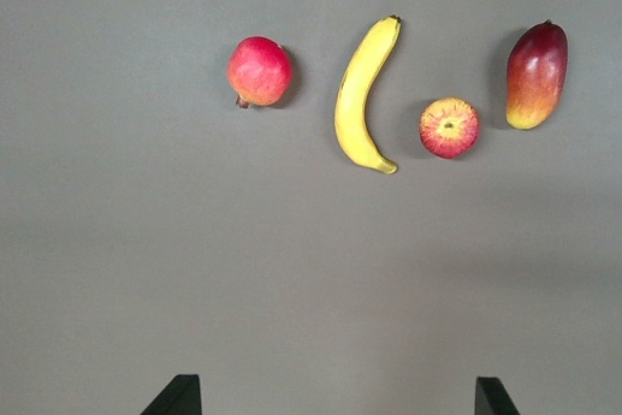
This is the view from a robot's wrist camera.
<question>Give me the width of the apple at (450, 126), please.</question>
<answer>7 centimetres.</answer>
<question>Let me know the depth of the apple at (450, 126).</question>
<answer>55 centimetres.</answer>
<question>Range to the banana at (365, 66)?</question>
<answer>56 centimetres.</answer>
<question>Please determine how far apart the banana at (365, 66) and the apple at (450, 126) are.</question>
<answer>13 centimetres.</answer>
